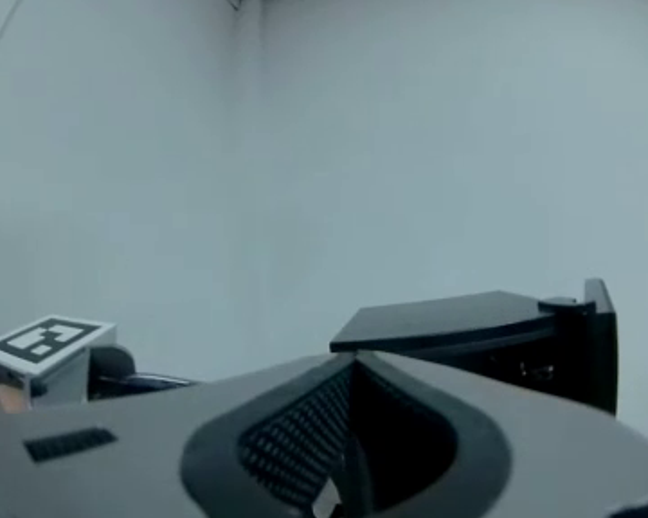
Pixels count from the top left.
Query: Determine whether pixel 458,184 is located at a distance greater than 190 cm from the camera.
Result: nope
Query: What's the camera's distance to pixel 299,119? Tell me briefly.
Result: Maybe 104.3 cm.
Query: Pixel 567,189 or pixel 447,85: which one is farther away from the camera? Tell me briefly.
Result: Pixel 447,85.
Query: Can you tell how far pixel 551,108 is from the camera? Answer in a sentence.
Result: Pixel 551,108 sits about 69.0 cm away.
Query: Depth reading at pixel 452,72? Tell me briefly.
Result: Somewhere near 81.5 cm.
